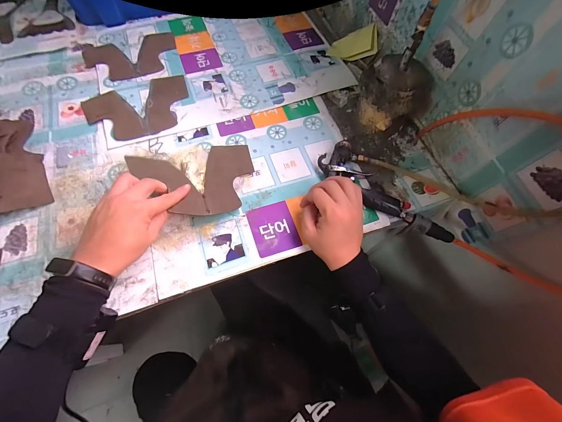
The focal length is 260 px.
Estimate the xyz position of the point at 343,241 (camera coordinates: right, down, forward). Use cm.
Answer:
(8.9, 4.4, 36.6)

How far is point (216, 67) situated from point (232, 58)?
1.88 inches

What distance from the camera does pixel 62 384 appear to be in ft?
0.856

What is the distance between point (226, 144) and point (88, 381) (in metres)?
1.011

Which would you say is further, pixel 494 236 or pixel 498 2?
pixel 494 236

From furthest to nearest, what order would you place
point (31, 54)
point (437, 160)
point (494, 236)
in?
point (31, 54) > point (437, 160) > point (494, 236)

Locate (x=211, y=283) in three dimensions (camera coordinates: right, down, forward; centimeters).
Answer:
(-10.3, 10.7, 37.9)

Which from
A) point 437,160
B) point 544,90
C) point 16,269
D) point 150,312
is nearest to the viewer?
point 544,90

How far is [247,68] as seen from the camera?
0.583 metres

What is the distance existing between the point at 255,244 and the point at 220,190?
0.108 m

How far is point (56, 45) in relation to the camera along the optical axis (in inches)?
23.52

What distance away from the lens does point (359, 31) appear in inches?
22.98

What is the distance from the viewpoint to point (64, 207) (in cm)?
42.0

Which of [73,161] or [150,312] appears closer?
[73,161]

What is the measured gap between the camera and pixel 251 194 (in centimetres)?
44.5

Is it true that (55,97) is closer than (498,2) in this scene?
No

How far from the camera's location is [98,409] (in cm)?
88.8

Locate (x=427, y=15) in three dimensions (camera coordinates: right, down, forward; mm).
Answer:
(200, -266, 349)

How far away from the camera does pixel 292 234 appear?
0.416 metres

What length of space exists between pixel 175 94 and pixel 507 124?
586 mm

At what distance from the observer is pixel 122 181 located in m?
0.344

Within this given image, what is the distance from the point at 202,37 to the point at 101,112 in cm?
31.2

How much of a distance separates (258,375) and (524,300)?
18.55 inches
